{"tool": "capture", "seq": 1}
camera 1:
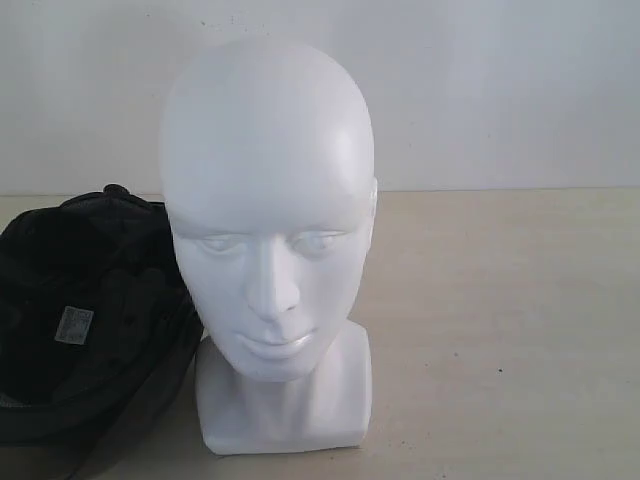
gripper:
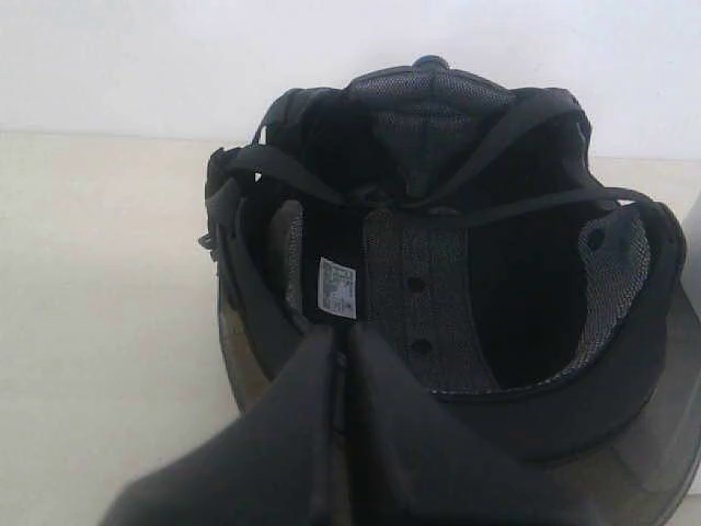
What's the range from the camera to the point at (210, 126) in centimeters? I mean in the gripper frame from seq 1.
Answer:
66.3
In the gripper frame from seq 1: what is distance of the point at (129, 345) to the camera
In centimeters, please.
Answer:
37.1
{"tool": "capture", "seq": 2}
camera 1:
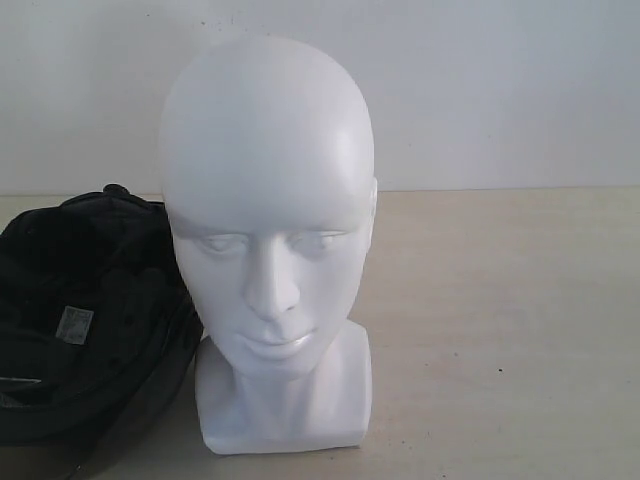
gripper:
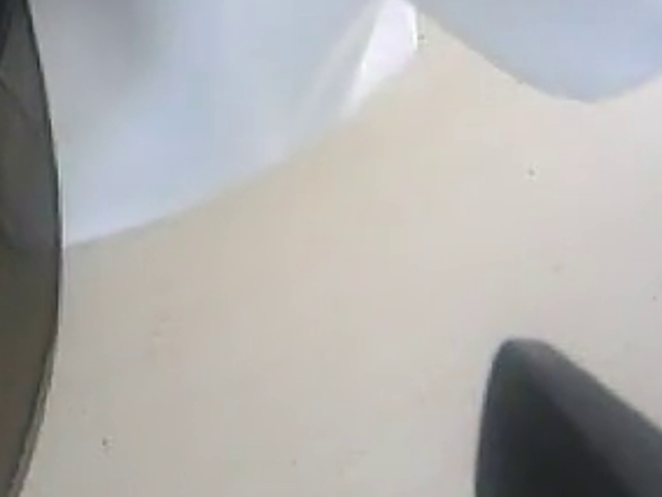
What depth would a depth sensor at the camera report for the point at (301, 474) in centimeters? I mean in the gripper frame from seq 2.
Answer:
36.3
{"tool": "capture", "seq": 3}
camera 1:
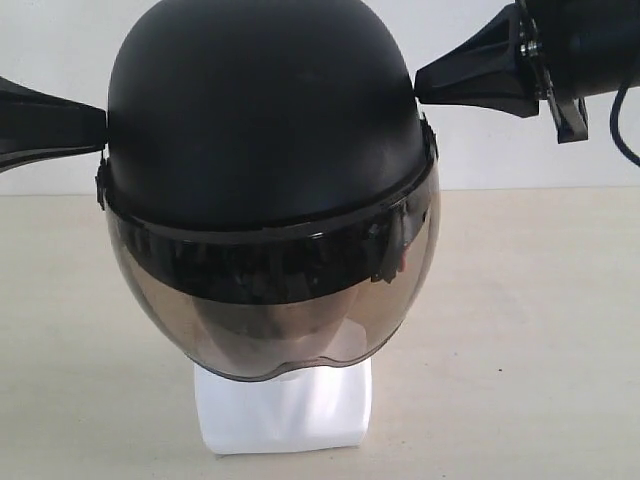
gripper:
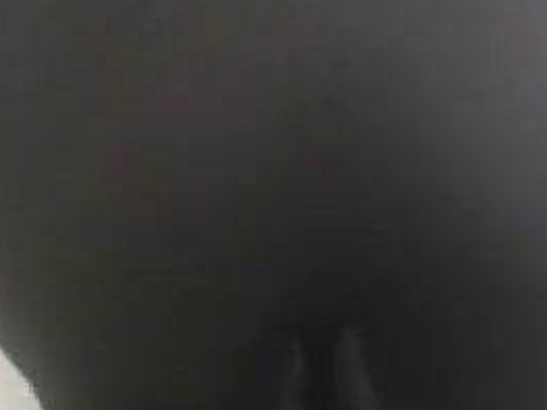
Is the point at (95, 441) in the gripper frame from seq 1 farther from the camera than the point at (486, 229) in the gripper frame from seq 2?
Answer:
No
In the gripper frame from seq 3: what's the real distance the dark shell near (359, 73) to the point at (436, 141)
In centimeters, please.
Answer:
1.4
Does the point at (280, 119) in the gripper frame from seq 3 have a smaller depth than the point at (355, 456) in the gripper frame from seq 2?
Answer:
Yes
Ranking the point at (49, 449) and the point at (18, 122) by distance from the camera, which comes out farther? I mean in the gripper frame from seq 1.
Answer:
point at (18, 122)
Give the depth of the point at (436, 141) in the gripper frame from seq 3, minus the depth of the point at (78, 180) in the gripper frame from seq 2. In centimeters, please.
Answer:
-19.9
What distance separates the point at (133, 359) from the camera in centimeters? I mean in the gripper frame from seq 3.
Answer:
13.9
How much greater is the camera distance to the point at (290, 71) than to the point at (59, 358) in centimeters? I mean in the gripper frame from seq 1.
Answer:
26.9
